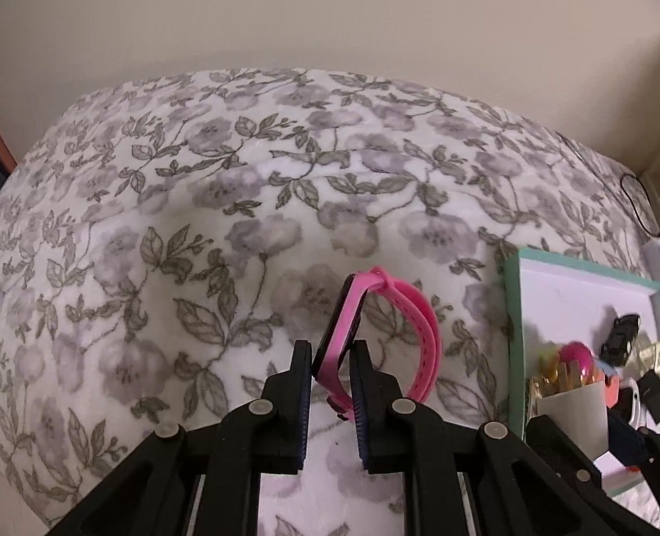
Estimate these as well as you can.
Between the pink wristwatch located at (380, 333) and the floral bedspread located at (179, 239), the distance is 19.6 centimetres.
The vector from the box located at (584, 273) to the point at (347, 151) has a length of 28.4 centimetres.
From where the picture was taken, the box located at (584, 273) is about 23.2 centimetres away.
